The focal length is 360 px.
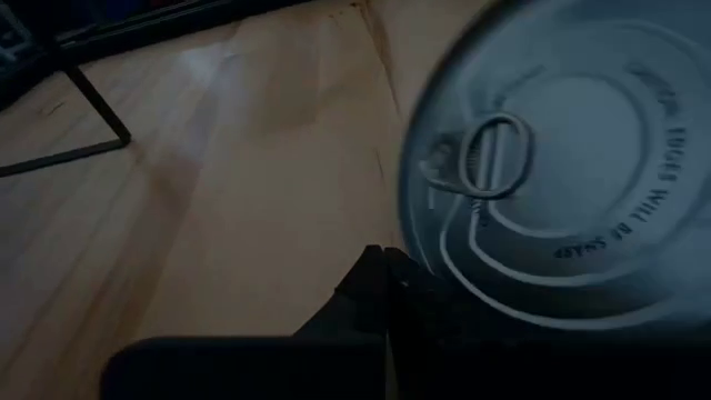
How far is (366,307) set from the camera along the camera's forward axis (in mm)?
68

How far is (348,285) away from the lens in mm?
79

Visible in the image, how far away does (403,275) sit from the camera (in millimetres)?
84

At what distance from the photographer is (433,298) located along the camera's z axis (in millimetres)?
72

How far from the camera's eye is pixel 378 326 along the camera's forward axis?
6.2 cm

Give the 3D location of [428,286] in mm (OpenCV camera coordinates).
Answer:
(15, 18, 79)

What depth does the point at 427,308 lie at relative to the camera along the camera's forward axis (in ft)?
0.224

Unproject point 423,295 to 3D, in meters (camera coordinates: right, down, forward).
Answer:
(0.014, 0.019, 0.074)

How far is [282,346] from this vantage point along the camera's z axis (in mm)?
35

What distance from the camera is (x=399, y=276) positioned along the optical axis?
0.084m

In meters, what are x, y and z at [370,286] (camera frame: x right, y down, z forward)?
(0.003, 0.018, 0.078)

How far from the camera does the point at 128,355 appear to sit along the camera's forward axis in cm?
3.5
